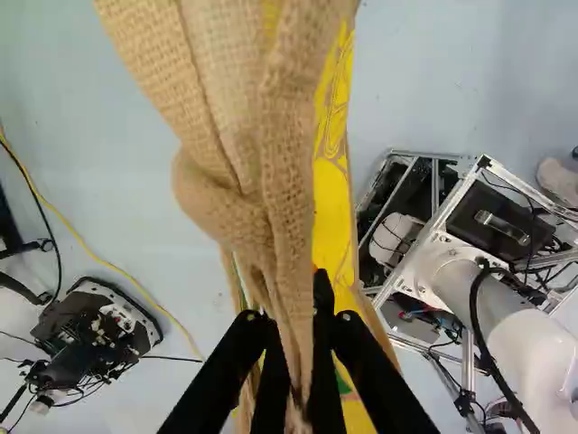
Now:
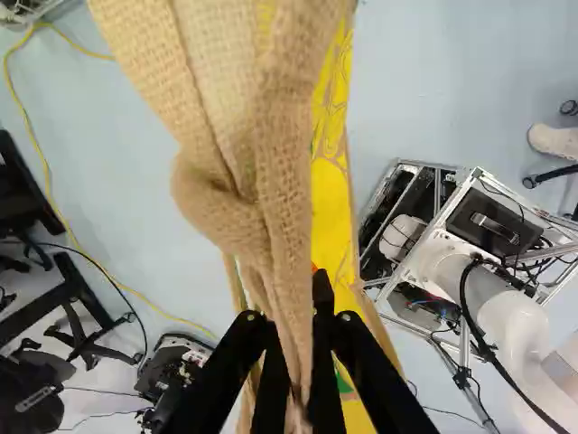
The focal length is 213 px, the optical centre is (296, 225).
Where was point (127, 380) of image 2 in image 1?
[25, 322]
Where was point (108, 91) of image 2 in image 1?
out of view
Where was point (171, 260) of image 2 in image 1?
[116, 187]
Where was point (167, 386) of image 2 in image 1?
[72, 340]
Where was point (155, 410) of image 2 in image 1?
[49, 365]
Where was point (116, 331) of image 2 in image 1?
[23, 257]
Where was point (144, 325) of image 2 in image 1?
[62, 260]
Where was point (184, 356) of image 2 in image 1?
[103, 309]
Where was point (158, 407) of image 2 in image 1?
[54, 362]
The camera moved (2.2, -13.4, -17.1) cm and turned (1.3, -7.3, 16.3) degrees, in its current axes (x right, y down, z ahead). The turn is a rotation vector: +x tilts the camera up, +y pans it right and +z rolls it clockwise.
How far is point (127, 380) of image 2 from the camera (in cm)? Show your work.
Same point in image 1: (25, 322)
Lens distortion: too large to triangulate
Depth ≈ 152.7 cm
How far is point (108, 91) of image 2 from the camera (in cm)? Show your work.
Same point in image 1: out of view, so can't triangulate
Depth ≈ 92.7 cm
